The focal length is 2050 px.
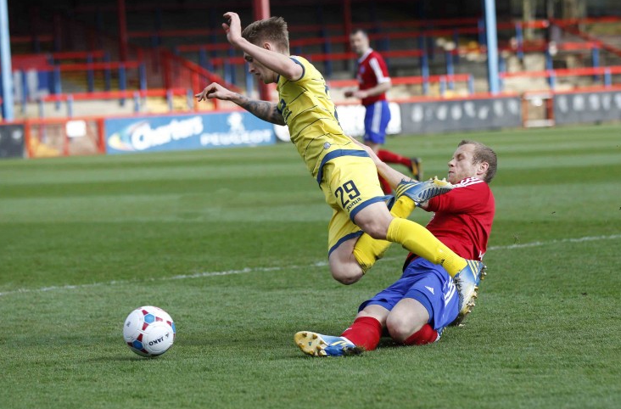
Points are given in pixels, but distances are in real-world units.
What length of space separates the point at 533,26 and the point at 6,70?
1139 inches

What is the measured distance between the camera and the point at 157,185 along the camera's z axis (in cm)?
3136

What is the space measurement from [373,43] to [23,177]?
38352 mm

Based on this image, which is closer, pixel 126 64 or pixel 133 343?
pixel 133 343

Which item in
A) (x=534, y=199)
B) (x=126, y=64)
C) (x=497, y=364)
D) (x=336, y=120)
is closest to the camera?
(x=497, y=364)

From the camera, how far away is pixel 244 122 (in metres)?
50.7

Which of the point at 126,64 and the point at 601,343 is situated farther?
the point at 126,64

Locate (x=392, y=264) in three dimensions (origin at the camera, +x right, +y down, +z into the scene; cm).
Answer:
(63, 46, 1585)

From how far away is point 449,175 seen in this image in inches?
433

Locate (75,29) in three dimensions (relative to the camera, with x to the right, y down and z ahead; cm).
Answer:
(-765, -570, 6650)

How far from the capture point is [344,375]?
8617mm

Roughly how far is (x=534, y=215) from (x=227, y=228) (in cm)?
309

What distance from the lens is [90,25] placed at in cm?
6893

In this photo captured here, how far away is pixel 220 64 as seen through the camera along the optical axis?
6694 cm

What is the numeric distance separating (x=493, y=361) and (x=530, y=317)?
2.08 meters

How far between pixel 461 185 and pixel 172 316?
2.33 meters

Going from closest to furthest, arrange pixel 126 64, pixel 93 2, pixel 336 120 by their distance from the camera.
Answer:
pixel 336 120
pixel 126 64
pixel 93 2

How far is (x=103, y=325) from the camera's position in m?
11.8

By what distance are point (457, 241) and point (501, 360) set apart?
67.2 inches

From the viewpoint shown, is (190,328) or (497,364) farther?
(190,328)

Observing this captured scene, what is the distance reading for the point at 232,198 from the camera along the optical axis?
87.5 feet

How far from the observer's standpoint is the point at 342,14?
7682 cm

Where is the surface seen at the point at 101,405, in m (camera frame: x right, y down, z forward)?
(-0.81, 0.78, 7.96)
